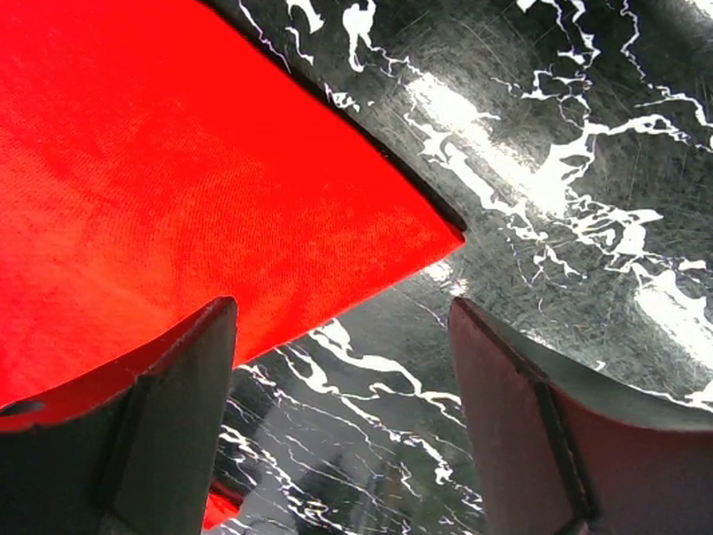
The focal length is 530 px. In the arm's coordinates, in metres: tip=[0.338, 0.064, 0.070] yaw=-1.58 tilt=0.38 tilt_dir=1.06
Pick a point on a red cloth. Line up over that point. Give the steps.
Red cloth: at (122, 169)
Where the gripper would land: (395, 200)
Error right in the image: about -0.123 m
Error up in the image: about -0.009 m (measured parallel to the ground, though from here the point appears above the landing spot)
Image right, in the arm's axes = (cos(yaw), sin(yaw)) = (cos(-1.58), sin(-1.58)) = (-0.009, -1.000)
Image up, in the arm's axes = (-sin(yaw), cos(yaw)) = (1.000, -0.009)
Move = error right * image right + error up * image up = -0.123 * (-0.009, -1.000) + (-0.009) * (1.000, -0.009) = (-0.008, 0.123) m
Goal = tip + move = (0.338, 0.064) + (-0.008, 0.123) = (0.330, 0.187) m
Distance to move = sqrt((-0.008)^2 + 0.123^2) = 0.123 m
Lined up to begin with (within 0.02 m)? 0.123 >= 0.02, so no
